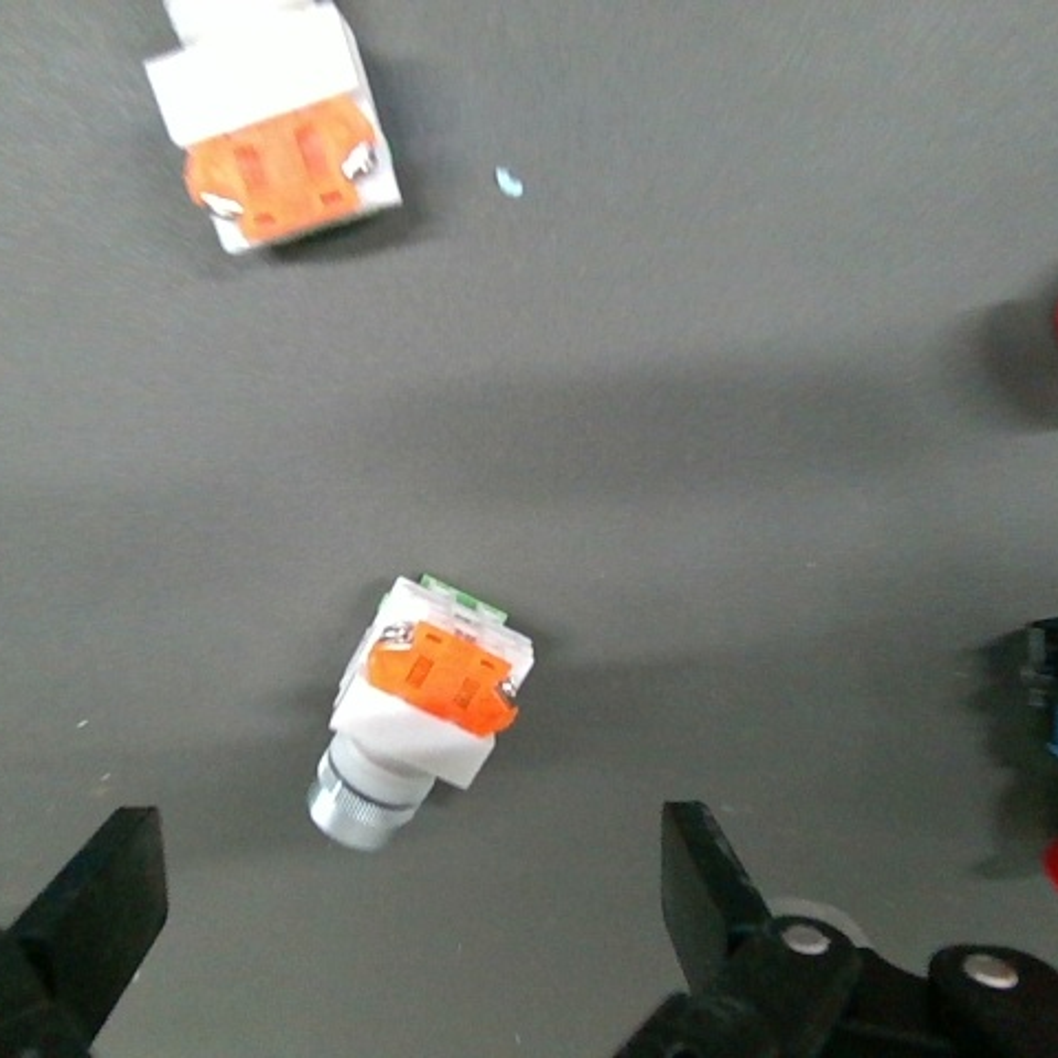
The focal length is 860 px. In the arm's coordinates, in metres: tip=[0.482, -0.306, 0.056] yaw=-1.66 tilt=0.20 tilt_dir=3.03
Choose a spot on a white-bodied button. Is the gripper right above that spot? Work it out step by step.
White-bodied button: at (419, 719)
Where the gripper would land: (425, 758)
Offset right in the image ~ -0.001 m
Offset up in the image ~ 0.010 m
Image right, in the arm's axes = (cos(yaw), sin(yaw)) = (cos(-1.66), sin(-1.66)) = (-0.089, -0.996)
Image up, in the arm's axes = (-sin(yaw), cos(yaw)) = (0.996, -0.089)
Move = offset right * image right + offset up * image up = -0.001 * (-0.089, -0.996) + 0.010 * (0.996, -0.089) = (0.010, 0.000) m
Target = tip + move = (0.482, -0.306) + (0.010, 0.000) = (0.492, -0.306) m
Distance to move = sqrt(0.010**2 + 0.000**2) = 0.010 m
Lined up (within 0.02 m)? 0.010 < 0.02, so yes
